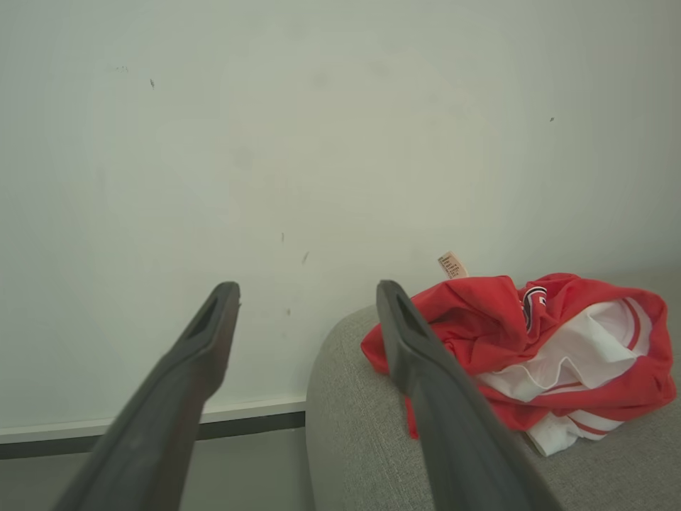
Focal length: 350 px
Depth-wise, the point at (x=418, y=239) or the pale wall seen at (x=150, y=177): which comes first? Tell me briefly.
Going with the pale wall seen at (x=150, y=177).
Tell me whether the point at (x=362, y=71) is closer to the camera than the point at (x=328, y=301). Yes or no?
yes
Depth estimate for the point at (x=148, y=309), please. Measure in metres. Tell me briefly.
Maybe 0.497 metres.
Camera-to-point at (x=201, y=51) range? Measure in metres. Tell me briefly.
Looks like 0.413 metres.
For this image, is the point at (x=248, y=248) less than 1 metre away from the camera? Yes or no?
yes
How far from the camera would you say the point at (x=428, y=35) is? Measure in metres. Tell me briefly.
About 0.460 metres.
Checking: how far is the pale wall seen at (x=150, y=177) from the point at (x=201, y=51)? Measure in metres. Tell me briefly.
About 0.166 metres apart.
